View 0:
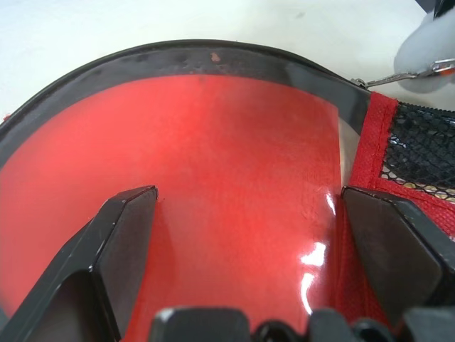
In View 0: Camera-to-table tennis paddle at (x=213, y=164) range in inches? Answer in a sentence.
Its depth is about 4.6 inches.
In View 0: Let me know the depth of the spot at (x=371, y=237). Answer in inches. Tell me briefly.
3.3 inches.
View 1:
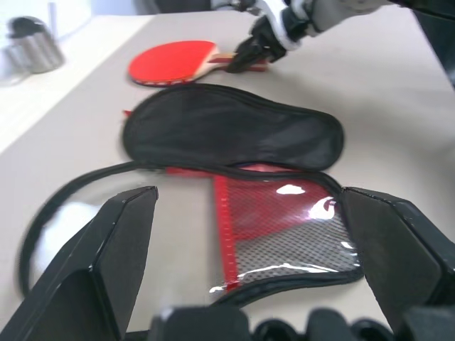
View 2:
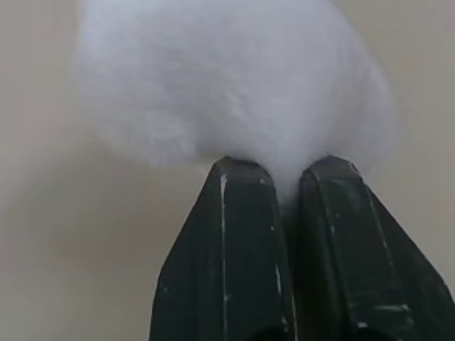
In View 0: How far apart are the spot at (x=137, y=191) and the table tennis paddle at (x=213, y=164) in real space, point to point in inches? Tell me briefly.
approx 1.4 inches
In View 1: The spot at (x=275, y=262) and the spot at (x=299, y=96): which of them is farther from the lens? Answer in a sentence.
The spot at (x=299, y=96) lies farther out.
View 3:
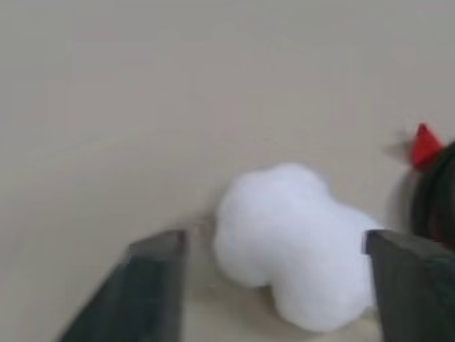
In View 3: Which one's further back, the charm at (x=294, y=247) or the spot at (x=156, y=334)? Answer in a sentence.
The charm at (x=294, y=247) is further.
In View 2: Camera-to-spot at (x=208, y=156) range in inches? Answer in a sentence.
The camera is 3.7 inches from the spot at (x=208, y=156).
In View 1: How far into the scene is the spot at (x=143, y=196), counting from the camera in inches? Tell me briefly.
Roughly 3.6 inches from the viewpoint.
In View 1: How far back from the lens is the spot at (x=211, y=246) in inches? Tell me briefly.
Depth: 8.9 inches.
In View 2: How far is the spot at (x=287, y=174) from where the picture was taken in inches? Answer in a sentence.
I'd say 3.3 inches.
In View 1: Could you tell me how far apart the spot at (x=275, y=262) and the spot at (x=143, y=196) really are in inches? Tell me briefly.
Around 5.3 inches, point to point.
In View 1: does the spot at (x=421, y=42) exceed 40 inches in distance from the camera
No.
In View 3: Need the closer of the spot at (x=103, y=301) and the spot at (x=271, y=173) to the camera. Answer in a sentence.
The closer one is the spot at (x=103, y=301).
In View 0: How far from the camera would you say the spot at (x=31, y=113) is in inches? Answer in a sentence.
Its depth is about 5.1 inches.
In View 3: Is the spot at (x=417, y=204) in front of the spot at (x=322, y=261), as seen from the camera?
No.
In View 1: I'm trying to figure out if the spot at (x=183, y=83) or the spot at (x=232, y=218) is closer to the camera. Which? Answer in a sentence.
Pretty sure it's the spot at (x=232, y=218).
